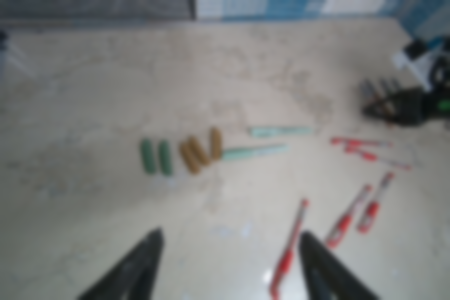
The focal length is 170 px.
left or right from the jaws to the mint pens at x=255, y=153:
right
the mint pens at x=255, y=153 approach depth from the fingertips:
8.5 inches
